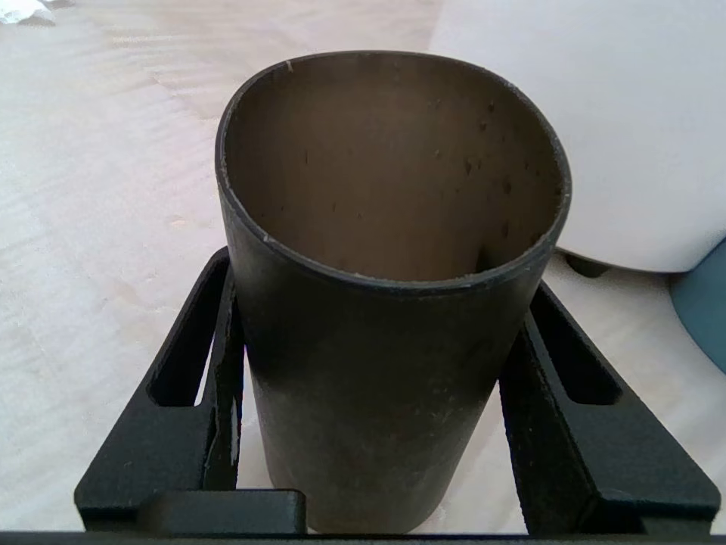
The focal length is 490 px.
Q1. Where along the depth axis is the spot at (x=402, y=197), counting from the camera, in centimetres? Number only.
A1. 13.9

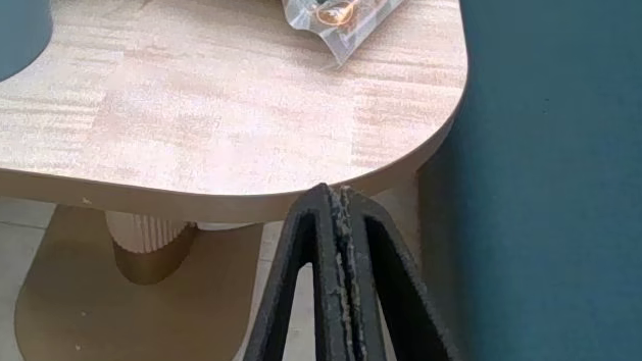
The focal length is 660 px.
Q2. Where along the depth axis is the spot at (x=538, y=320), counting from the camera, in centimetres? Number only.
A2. 59.3

